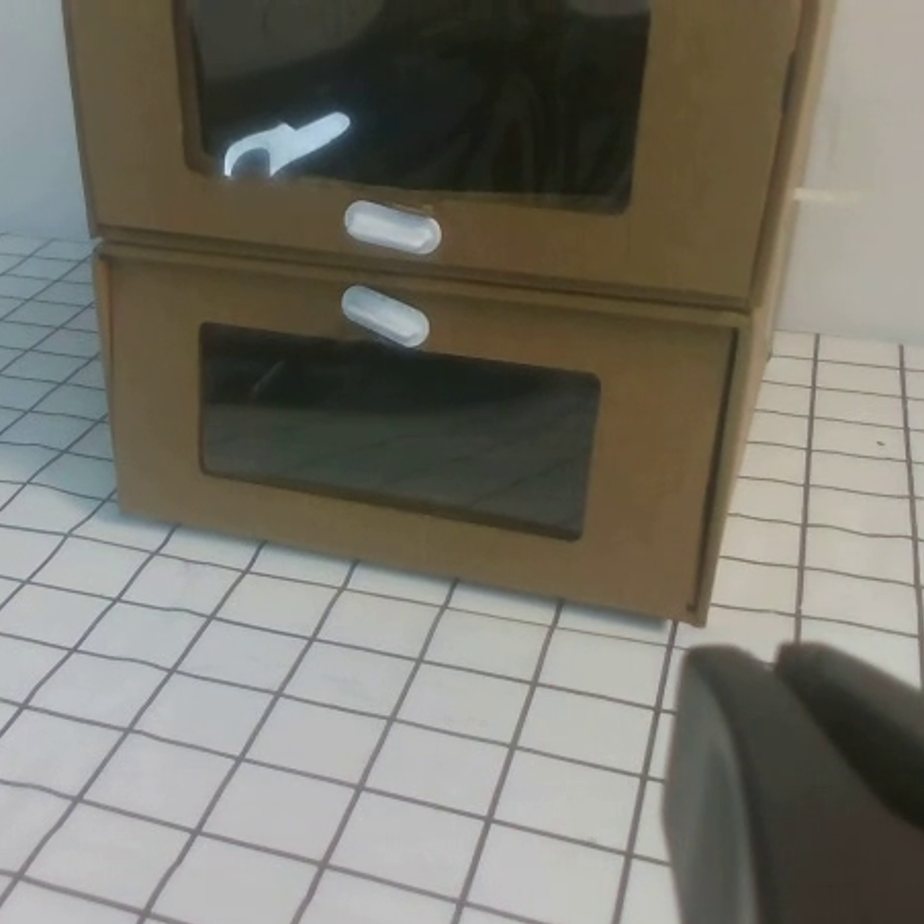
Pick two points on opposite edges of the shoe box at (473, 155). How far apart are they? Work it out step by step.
Real size ≈ 27.9 cm
Endpoints: (82, 155), (781, 155)
Apparent size = 781 − 82 = 699 px
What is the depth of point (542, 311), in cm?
48.7
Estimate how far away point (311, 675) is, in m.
0.51
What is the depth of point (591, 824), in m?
0.43
